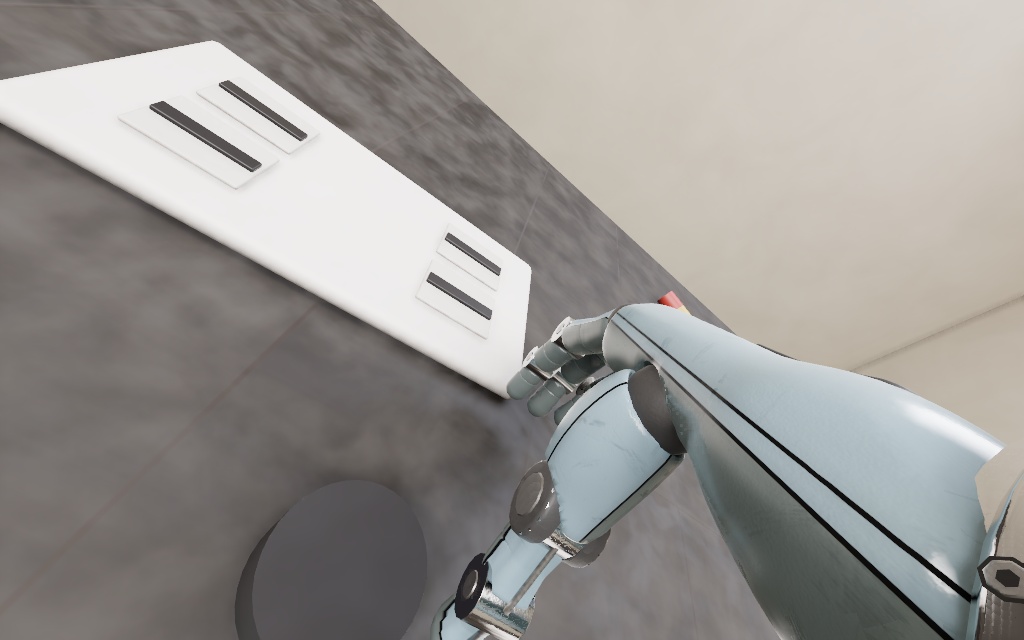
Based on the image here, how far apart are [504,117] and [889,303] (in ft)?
7.524

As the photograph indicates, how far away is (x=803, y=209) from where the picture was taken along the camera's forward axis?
1.910 m

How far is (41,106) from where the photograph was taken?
0.573ft

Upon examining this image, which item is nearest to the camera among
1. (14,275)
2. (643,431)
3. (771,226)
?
(643,431)

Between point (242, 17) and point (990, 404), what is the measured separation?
2955mm

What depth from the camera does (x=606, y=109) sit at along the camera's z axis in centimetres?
181.4

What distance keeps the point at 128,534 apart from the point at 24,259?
0.117 meters

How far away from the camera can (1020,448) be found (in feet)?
0.154

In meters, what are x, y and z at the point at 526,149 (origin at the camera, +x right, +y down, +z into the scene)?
(0.023, -0.274, 0.622)

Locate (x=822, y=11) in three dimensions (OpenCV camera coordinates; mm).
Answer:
(1190, -1182, 1483)

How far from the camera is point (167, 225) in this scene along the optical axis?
0.194m

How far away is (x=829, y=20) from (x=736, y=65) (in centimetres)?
32.3

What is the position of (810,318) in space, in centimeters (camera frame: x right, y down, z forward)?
(173.5, -0.9, 224.9)

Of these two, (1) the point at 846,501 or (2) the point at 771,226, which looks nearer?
(1) the point at 846,501

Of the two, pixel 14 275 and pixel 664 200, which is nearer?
pixel 14 275

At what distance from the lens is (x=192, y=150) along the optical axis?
0.208 meters

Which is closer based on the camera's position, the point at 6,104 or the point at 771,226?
the point at 6,104

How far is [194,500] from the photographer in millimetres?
143

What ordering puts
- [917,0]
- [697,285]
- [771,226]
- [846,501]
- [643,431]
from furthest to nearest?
[697,285]
[771,226]
[917,0]
[643,431]
[846,501]

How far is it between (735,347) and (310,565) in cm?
14.8

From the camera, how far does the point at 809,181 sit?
6.013 feet

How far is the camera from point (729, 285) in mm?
2222

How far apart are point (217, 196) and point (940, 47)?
2.410 meters
